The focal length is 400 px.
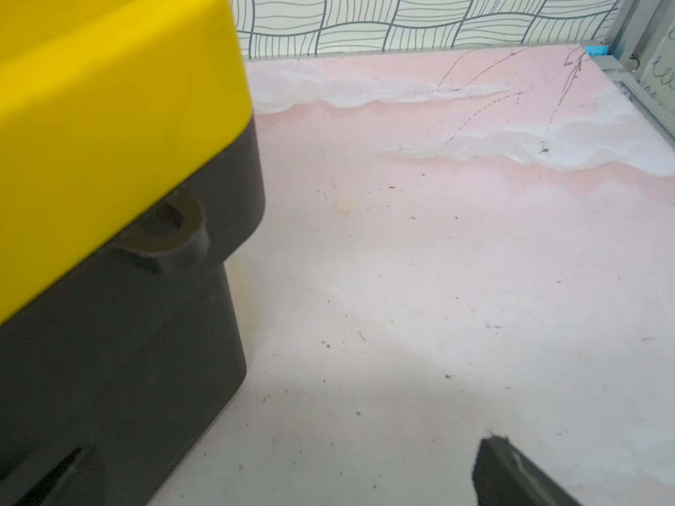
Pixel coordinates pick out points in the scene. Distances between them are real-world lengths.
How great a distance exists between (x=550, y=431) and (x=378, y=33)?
34.7 cm

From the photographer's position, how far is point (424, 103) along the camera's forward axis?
1.063 ft

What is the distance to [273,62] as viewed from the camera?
0.370 meters

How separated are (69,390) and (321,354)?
134mm

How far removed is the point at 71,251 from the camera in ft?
0.193

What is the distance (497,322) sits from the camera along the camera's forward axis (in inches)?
8.31

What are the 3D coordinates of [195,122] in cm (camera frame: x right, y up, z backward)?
(-2.6, 2.2, -7.0)

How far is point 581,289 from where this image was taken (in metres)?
0.224

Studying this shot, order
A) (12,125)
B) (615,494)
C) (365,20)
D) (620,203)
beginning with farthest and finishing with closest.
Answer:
(365,20) > (620,203) > (615,494) > (12,125)

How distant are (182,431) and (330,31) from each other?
0.364 metres

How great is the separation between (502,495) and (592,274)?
0.173 meters

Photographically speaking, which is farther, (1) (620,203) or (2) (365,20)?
(2) (365,20)

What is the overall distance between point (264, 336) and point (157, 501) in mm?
77

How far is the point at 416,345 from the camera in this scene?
201mm

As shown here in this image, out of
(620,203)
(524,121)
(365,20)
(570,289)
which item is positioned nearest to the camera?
(570,289)

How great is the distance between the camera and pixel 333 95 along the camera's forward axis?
1.088 feet

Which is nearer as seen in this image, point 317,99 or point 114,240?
point 114,240

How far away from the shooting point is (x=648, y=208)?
0.261 m

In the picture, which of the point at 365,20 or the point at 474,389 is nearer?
the point at 474,389

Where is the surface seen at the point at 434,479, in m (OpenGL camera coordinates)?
(0.036, -0.082, -0.168)

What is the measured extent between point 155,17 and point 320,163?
22.3 cm

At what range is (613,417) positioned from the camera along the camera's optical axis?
7.35 inches

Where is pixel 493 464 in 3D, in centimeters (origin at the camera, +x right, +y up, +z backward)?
(3.3, -4.3, -9.6)
